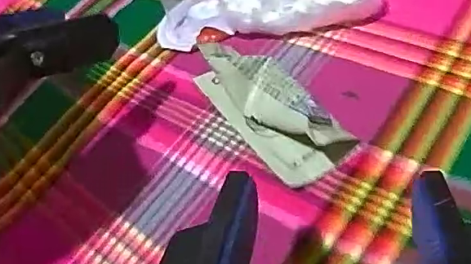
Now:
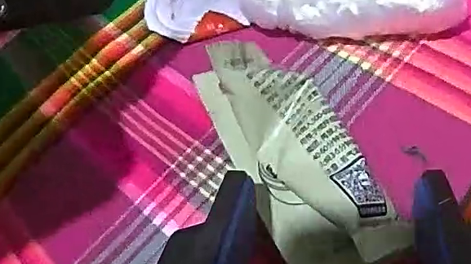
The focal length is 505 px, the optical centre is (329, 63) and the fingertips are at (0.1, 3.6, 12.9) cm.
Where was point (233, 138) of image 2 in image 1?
[227, 107]
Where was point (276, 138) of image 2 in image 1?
[255, 99]
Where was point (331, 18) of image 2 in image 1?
[287, 18]
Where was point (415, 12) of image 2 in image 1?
[345, 5]
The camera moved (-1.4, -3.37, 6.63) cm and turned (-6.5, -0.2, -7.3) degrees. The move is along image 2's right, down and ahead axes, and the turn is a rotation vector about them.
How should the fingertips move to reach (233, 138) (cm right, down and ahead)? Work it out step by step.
In image 1: (227, 107)
Lens distortion: small
Corrected for the turn = (227, 107) rotated by (6.5, 0.2, 7.3) degrees = (228, 37)
Parallax in y = 37 - 138 = -101 px
Pixels from centre = 37 - 63 = -26 px
Depth = (focal length · move down - pixels from centre · move ahead) / parallax = (505 · (-3.37) - (-26) · 6.63) / (-101) = (-1701.85 - (-172.38)) / (-101) = -1529.47 / (-101) = 15.1 cm
Right of the camera = (x - centre x) · depth / focal length = (233 - 329) · 15.1 / 505 = -2.9 cm
Down from the camera = (y - centre y) · depth / focal length = (138 - 63) · 15.1 / 505 = 2.2 cm
Offset = (right, down, depth) - fingertips = (-2.9, 2.2, 15.1) - (0.1, 3.6, 12.9) = (-3.0, -1.4, 2.2) cm
Between the fingers? no
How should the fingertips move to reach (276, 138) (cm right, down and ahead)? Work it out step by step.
In image 1: (255, 99)
Lens distortion: small
Corrected for the turn = (255, 99) rotated by (6.5, 0.2, 7.3) degrees = (257, 32)
Parallax in y = 32 - 138 = -106 px
Pixels from centre = 32 - 63 = -31 px
Depth = (focal length · move down - pixels from centre · move ahead) / parallax = (505 · (-3.37) - (-31) · 6.63) / (-106) = (-1701.85 - (-205.53)) / (-106) = -1496.32 / (-106) = 14.1 cm
Right of the camera = (x - centre x) · depth / focal length = (276 - 329) · 14.1 / 505 = -1.5 cm
Down from the camera = (y - centre y) · depth / focal length = (138 - 63) · 14.1 / 505 = 2.1 cm
Offset = (right, down, depth) - fingertips = (-1.5, 2.1, 14.1) - (0.1, 3.6, 12.9) = (-1.6, -1.5, 1.2) cm
Between the fingers? no
